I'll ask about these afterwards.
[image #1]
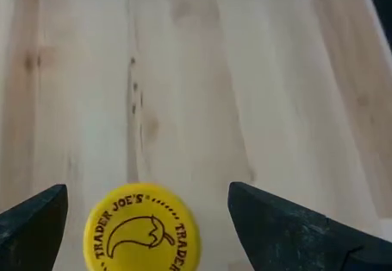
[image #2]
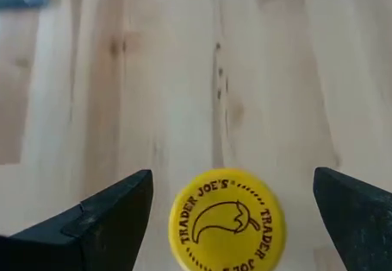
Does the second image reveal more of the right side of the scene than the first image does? no
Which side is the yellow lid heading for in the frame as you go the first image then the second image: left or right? right
